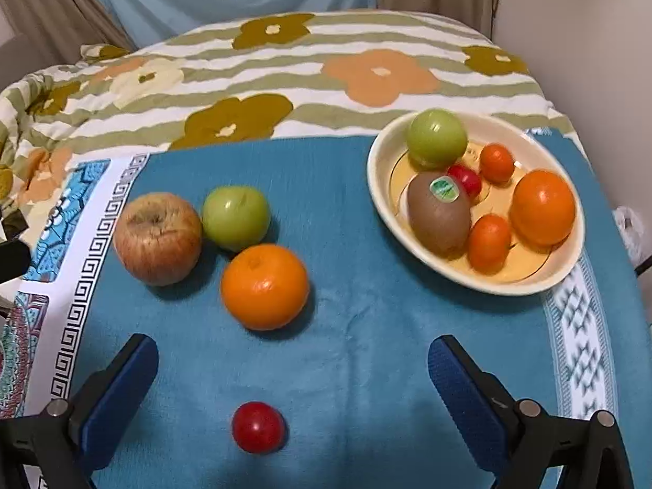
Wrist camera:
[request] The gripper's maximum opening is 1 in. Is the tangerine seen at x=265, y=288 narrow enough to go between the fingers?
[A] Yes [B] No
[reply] B
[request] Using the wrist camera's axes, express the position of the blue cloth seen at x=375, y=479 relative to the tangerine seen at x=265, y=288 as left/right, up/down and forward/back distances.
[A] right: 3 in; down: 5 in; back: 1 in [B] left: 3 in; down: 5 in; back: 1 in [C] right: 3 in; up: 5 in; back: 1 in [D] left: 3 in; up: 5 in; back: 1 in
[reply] A
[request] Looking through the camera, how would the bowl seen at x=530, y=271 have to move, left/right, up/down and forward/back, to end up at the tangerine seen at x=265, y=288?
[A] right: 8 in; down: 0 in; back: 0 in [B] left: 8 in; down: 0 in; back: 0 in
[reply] B
